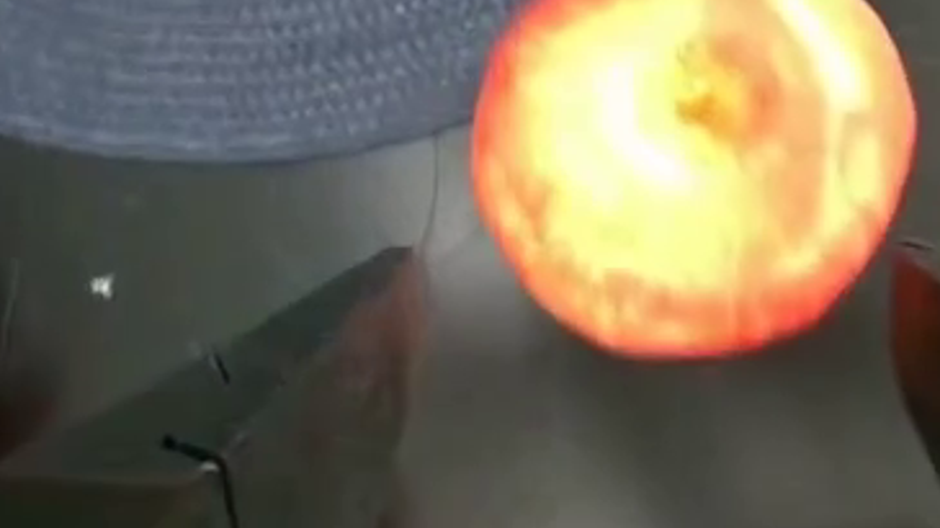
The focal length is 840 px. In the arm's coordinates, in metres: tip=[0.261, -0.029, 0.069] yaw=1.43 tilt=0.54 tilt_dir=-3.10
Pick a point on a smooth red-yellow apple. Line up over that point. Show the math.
Smooth red-yellow apple: at (694, 140)
Spot straight below the gripper: (672, 292)
Error right in the image ≈ 0.003 m
Error up in the image ≈ 0.022 m
Image right, in the arm's axes = (cos(yaw), sin(yaw)) = (cos(1.43), sin(1.43)) = (0.140, 0.990)
Image up, in the arm's axes = (-sin(yaw), cos(yaw)) = (-0.990, 0.140)
Move = error right · image right + error up · image up = 0.003 · (0.140, 0.990) + 0.022 · (-0.990, 0.140) = (-0.021, 0.006) m
Goal = tip + move = (0.261, -0.029) + (-0.021, 0.006) = (0.240, -0.023) m
Distance to move = √((-0.021)² + 0.006²) = 0.022 m
Lined up already (within 0.02 m)? 0.022 ≥ 0.02, so no
